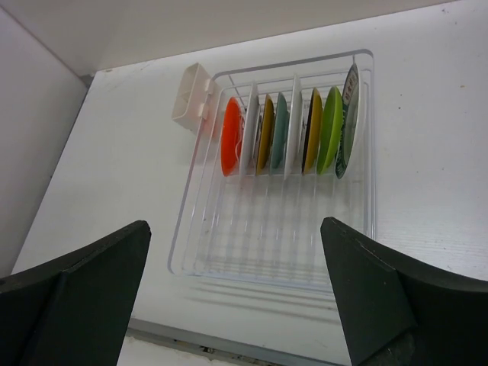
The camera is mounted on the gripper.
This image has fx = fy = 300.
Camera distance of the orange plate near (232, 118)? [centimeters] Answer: 51.4 centimeters.
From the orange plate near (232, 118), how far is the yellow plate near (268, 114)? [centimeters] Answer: 6.4 centimeters.
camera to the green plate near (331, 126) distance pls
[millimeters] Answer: 441 millimeters.
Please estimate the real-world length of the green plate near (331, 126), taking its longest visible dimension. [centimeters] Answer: 12.9 centimeters.
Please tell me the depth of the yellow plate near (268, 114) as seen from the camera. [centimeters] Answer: 48.9 centimeters.
